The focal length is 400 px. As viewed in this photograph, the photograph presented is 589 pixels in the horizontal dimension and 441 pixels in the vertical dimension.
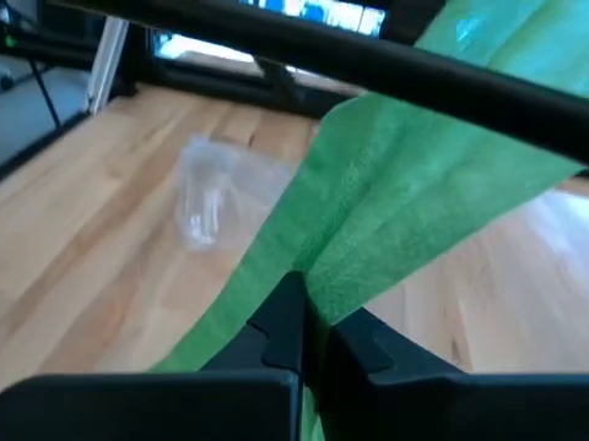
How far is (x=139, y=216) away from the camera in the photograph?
1.097 ft

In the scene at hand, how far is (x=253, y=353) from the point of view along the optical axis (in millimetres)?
64

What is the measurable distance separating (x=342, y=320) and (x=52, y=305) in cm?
24.7

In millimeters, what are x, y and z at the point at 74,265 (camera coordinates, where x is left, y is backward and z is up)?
(162, -281, -33)

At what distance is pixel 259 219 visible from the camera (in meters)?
0.350

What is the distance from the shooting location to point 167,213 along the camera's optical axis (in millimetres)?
344

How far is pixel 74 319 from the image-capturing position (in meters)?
0.248

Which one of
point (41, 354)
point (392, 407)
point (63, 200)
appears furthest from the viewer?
point (63, 200)

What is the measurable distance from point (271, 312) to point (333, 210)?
0.030m

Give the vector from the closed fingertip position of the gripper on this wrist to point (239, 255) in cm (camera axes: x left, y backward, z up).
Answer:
(4.7, -20.7, -0.9)

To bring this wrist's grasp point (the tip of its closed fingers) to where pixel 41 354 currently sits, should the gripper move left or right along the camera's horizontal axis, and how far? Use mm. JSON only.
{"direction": "left", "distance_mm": 155}

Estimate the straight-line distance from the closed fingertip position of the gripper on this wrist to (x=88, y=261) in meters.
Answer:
0.237

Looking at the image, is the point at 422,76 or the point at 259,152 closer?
the point at 422,76

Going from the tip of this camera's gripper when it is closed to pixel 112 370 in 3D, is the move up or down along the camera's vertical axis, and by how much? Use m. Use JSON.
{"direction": "down", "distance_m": 0.070}

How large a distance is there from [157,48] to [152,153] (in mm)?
227

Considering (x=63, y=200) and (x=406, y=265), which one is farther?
(x=63, y=200)

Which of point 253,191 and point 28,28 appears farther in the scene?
point 28,28

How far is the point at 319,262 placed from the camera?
0.093 m

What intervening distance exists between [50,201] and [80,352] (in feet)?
0.520

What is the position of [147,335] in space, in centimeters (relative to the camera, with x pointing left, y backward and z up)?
(9.5, -24.9, -7.4)

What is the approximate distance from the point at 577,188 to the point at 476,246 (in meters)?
0.231

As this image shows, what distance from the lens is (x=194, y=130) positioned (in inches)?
18.44

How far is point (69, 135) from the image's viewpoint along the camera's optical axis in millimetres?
415

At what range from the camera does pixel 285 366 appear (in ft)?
0.197

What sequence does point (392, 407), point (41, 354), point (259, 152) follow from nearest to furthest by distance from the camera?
point (392, 407)
point (41, 354)
point (259, 152)

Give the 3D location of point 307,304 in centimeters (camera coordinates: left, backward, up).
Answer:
(-0.3, -8.7, -1.8)

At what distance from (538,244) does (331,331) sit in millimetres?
405
